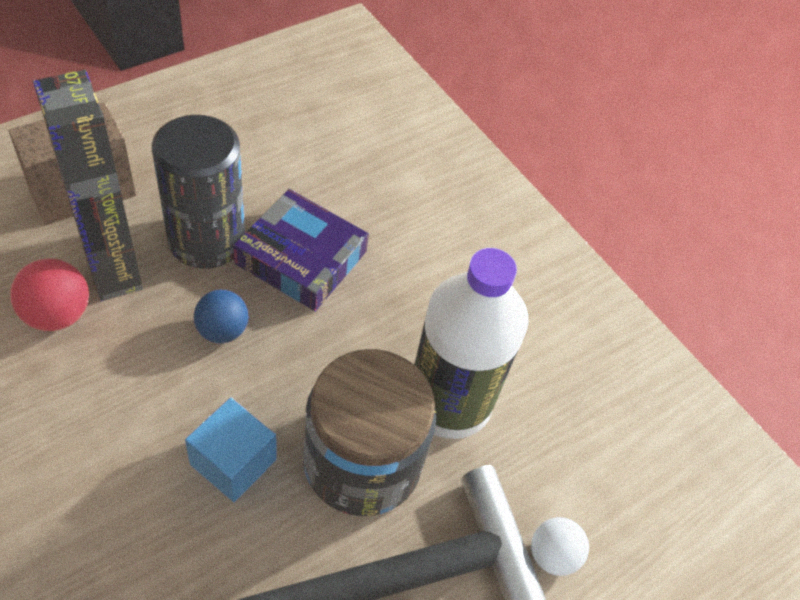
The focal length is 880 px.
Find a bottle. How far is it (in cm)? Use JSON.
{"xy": [471, 342], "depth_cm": 58.3}
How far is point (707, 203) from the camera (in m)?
1.835
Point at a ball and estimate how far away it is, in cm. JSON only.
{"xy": [220, 316], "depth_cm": 68.3}
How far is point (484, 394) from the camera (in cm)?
63.5
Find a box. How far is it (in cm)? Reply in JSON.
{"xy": [90, 180], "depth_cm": 61.3}
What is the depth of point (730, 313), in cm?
167.8
